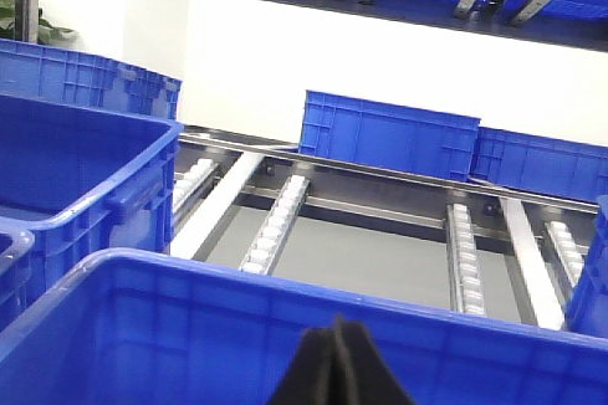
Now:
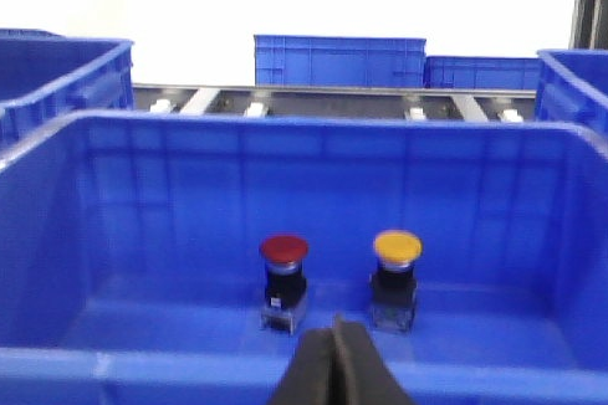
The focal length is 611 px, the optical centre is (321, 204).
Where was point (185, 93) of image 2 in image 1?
[229, 154]
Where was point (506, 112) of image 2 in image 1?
[555, 224]
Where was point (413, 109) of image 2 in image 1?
[457, 205]
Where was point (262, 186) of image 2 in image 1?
[286, 352]
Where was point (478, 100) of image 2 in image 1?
[526, 205]
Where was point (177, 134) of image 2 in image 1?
[205, 287]
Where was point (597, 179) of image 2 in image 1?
out of view
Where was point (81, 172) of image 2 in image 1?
[101, 312]
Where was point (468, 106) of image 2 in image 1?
[514, 213]
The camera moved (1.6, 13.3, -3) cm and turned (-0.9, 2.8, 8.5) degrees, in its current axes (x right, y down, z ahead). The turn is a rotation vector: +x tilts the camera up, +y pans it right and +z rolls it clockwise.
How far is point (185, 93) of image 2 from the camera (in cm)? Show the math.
Match in image 1: (229, 154)
Lens distortion: small
With the camera's turn undone = (229, 154) rotated by (0.9, -2.8, -8.5) degrees = (191, 160)
Disparity in y = 160 − 93 = 67 px
Pixels from centre = 160 − 204 = -44 px
Depth = (focal length × move down − pixels from centre × move ahead) / disparity = (611 × 13.3 − (-44) × (-3)) / 67 = (8126.3 − 132) / 67 = 7994.3 / 67 = 119.3 cm
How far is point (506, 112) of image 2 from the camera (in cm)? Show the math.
Match in image 1: (555, 224)
Lens distortion: small
With the camera's turn undone = (555, 224) rotated by (0.9, -2.8, -8.5) degrees = (521, 182)
Disparity in y = 182 − 112 = 70 px
Pixels from centre = 182 − 204 = -22 px
Depth = (focal length × move down − pixels from centre × move ahead) / disparity = (611 × 13.3 − (-22) × (-3)) / 70 = (8126.3 − 66) / 70 = 8060.3 / 70 = 115.1 cm
